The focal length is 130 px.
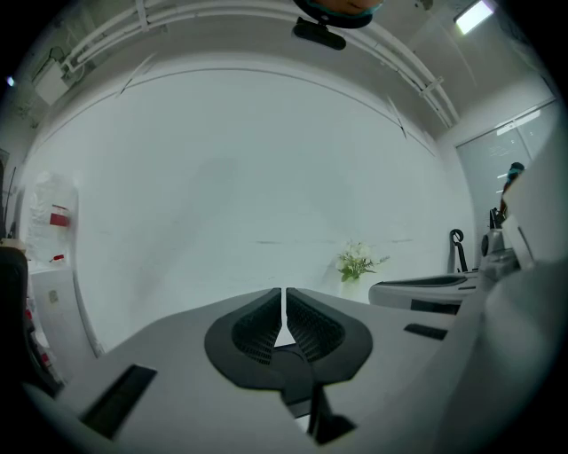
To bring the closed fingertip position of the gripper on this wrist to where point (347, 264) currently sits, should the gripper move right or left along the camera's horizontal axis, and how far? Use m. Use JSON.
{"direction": "right", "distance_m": 0.207}

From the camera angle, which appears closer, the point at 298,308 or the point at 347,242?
the point at 298,308

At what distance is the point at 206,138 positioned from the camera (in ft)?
1.496

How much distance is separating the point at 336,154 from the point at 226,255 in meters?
0.678

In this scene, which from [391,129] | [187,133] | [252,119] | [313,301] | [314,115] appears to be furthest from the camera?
[391,129]

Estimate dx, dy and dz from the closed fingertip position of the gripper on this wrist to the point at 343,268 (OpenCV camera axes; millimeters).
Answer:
(199, 96, 327)

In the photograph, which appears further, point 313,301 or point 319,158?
point 319,158

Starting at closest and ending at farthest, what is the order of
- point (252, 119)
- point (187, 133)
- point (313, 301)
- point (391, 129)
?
point (313, 301)
point (187, 133)
point (252, 119)
point (391, 129)

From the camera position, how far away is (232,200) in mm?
465

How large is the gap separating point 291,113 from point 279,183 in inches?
16.33

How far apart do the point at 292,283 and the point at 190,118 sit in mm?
857

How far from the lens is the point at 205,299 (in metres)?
0.407

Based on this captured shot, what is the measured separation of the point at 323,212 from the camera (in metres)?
0.550

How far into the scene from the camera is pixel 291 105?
57.5 cm

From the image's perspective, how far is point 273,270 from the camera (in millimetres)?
479

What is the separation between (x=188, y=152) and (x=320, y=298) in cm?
64.1

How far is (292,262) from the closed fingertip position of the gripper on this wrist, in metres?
0.399

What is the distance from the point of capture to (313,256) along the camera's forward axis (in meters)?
0.521

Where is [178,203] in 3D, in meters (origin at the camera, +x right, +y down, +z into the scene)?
(-0.386, -0.083, 0.415)

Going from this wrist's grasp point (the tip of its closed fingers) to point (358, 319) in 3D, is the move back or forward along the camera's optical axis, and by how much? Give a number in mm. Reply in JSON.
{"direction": "back", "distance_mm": 51}

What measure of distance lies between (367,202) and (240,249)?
2.115 feet

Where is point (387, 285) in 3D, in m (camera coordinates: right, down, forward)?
(0.122, 0.070, 0.128)

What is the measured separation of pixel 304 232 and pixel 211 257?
357mm

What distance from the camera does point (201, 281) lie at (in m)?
0.412

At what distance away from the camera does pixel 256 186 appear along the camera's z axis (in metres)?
0.491

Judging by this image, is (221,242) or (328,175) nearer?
(221,242)

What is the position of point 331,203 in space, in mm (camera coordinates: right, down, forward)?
(208, -99, 564)
